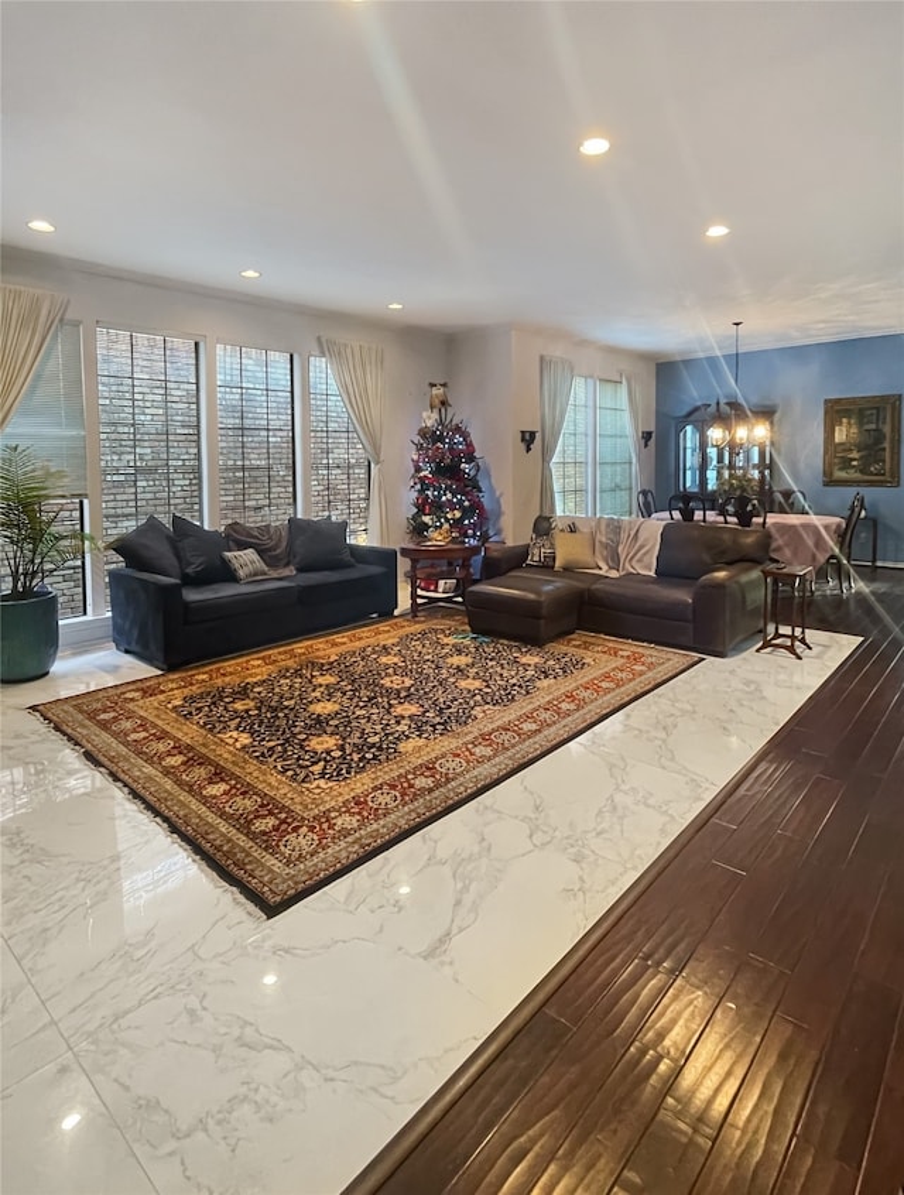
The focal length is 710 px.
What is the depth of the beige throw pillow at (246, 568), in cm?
562.5
